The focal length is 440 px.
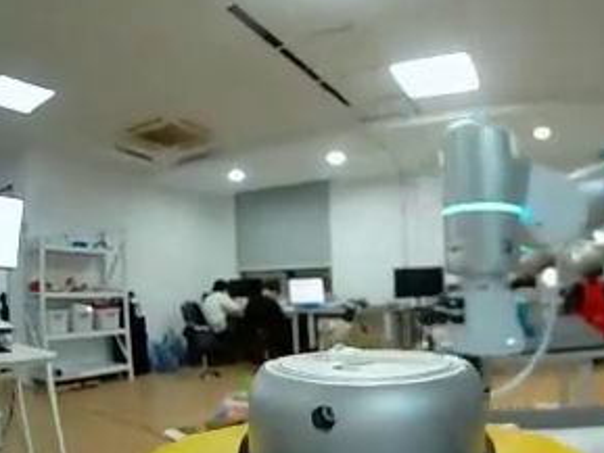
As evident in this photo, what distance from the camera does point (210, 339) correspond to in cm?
518.7

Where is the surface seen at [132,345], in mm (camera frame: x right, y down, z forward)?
(-2090, 1401, 4972)

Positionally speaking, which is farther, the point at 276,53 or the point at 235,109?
the point at 235,109

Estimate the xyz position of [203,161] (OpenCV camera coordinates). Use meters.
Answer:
(-1.182, -0.766, 5.168)

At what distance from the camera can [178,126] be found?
4.265 metres

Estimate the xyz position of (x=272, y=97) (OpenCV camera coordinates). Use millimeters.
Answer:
(-273, -1111, 3710)

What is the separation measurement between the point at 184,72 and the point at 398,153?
2690 mm

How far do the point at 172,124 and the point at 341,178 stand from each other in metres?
2.415

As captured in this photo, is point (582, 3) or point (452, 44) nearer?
point (582, 3)

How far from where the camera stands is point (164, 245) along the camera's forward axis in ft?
18.615

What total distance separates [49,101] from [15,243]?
79.27 inches

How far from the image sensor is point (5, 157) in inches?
179.05

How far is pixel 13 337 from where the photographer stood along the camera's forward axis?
13.169 feet

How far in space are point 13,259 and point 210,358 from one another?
3.695 meters

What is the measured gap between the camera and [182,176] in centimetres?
558.9

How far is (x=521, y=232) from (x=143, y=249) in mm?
5466

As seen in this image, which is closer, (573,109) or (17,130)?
(573,109)

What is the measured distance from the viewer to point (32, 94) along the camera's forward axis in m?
3.171

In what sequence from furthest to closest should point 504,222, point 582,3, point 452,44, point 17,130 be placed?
point 17,130 → point 452,44 → point 582,3 → point 504,222

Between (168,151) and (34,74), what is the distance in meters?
2.132

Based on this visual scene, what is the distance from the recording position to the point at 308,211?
5837 millimetres

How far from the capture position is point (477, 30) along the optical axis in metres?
2.591

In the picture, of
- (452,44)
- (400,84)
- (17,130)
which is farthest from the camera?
(17,130)
